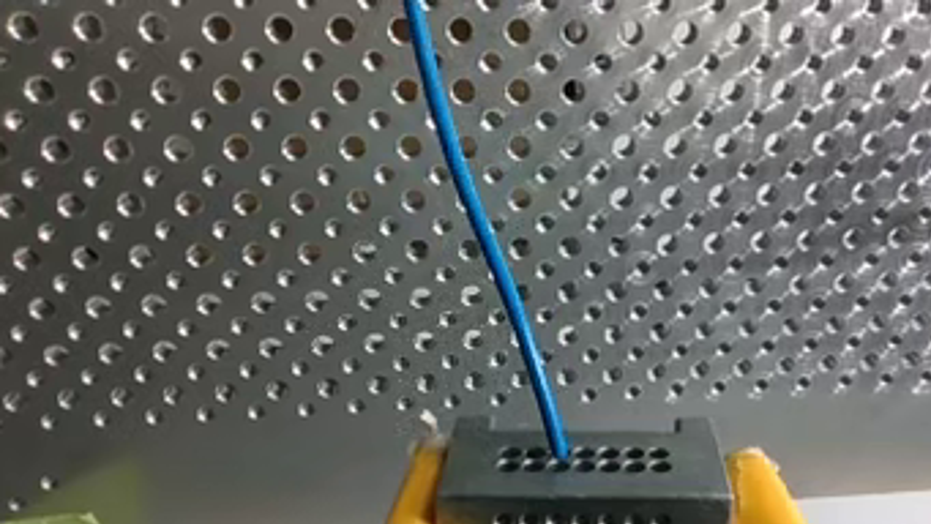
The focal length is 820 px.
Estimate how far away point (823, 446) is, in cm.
40.0
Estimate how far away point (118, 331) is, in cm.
32.0
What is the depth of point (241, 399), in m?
0.342
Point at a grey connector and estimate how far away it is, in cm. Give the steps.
Pixel: (574, 473)
Endpoints: (438, 488), (727, 488)
Size in the image = 727 − 438 = 289 px
Physical size ≈ 4.2 cm
Distance from the camera = focal length × physical size ÷ size in the image = 820 × 4.2 ÷ 289 = 11.9 cm
